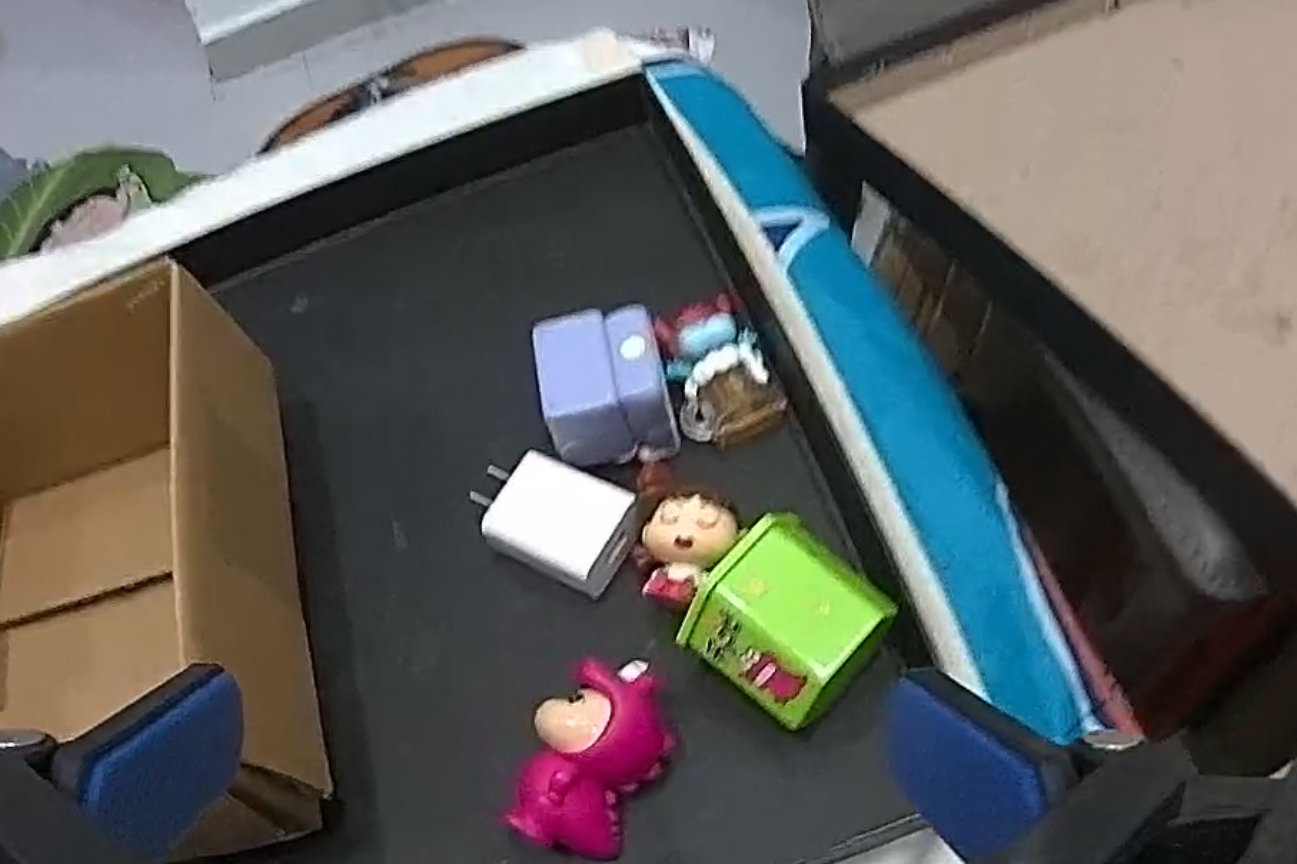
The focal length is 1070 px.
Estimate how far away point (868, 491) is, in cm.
35.1
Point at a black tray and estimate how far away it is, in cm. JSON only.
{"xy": [419, 336], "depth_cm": 47.2}
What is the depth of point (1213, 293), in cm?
41.7
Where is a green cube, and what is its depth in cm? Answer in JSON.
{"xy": [784, 622], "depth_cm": 31.4}
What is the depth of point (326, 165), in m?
0.559
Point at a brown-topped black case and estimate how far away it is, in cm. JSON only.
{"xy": [1234, 222], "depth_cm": 44.1}
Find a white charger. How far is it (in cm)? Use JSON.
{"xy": [558, 522], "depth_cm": 38.3}
